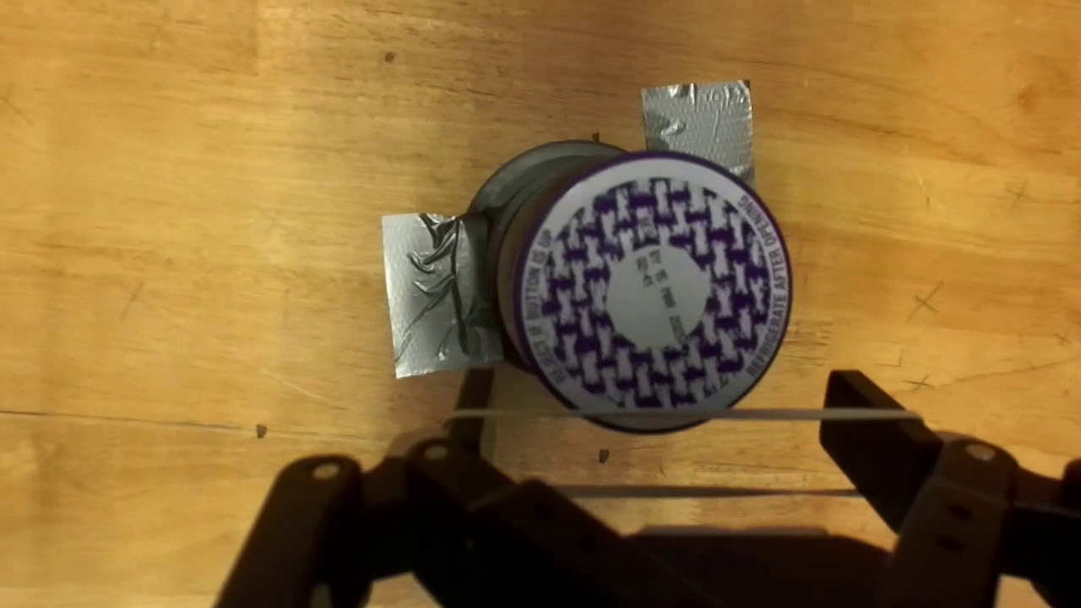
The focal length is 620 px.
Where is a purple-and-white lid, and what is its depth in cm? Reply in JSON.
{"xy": [654, 275], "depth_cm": 13.9}
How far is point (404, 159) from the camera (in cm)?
26.6
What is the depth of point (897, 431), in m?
0.127
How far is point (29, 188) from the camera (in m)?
0.257
